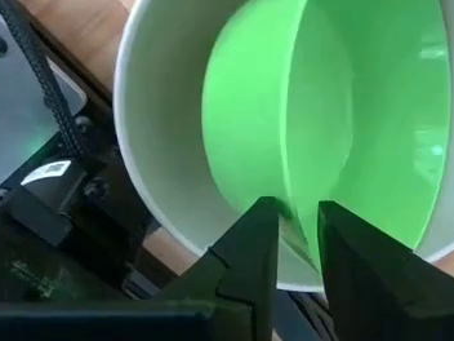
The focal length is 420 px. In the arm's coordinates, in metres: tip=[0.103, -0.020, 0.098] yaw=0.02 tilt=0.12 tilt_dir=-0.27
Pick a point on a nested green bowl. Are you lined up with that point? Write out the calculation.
Nested green bowl: pixel (361, 101)
Spot straight below the gripper: (298, 216)
Error right in the image ≈ 0.046 m
Error up in the image ≈ 0.005 m
Image right, in the arm's axes = (cos(yaw), sin(yaw)) = (cos(0.02), sin(0.02)) = (1.000, 0.020)
Image up, in the arm's axes = (-sin(yaw), cos(yaw)) = (-0.020, 1.000)
Move = error right × image right + error up × image up = 0.046 × (1.000, 0.020) + 0.005 × (-0.020, 1.000) = (0.046, 0.006) m
Goal = tip + move = (0.103, -0.020) + (0.046, 0.006) = (0.149, -0.014) m
Length of the move = √(0.046² + 0.006²) = 0.046 m
Lined up (within 0.02 m)? 0.046 ≥ 0.02, so no
